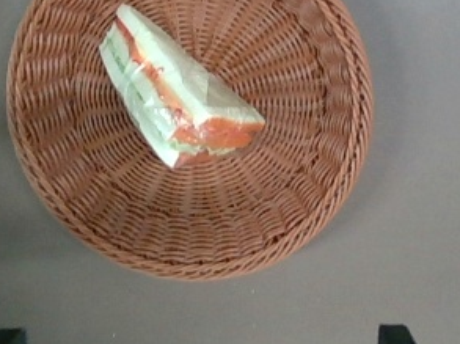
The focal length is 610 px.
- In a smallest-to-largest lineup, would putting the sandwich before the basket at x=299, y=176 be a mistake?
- No.
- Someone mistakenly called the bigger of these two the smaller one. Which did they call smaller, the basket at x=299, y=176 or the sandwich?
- The basket.
